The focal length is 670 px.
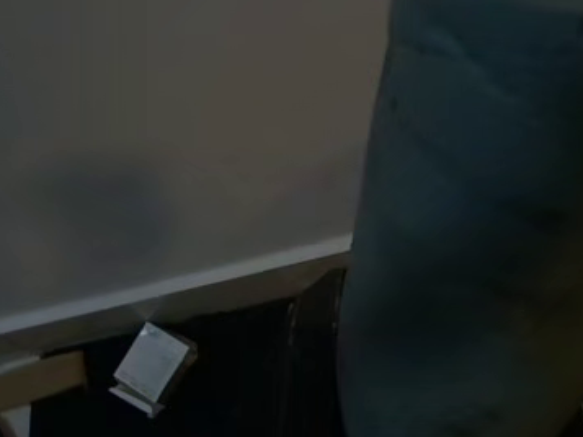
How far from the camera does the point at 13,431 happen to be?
2.348ft

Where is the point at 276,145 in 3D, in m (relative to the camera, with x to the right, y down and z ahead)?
(-0.010, -0.052, 0.480)

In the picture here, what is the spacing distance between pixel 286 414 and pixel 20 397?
0.73m

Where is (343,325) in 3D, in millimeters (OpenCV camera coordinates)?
(5, 10, 64)

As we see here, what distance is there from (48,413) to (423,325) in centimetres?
73.5

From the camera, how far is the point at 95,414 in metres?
0.70

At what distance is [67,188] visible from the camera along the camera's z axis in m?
0.50

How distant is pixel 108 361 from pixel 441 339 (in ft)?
2.33

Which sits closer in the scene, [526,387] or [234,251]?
[526,387]

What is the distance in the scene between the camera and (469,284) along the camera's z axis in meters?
0.05

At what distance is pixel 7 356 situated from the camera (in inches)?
28.92

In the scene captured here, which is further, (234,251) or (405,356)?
(234,251)

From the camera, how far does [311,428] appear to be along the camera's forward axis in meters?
0.07

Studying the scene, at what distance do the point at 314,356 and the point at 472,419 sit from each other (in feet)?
0.07

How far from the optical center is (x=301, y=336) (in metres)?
0.07

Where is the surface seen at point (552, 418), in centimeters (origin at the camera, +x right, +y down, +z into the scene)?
(2.3, 1.8, 5.8)

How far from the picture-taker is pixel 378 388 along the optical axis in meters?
0.06

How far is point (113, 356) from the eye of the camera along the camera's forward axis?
2.367ft

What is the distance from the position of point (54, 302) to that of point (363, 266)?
67.2 cm
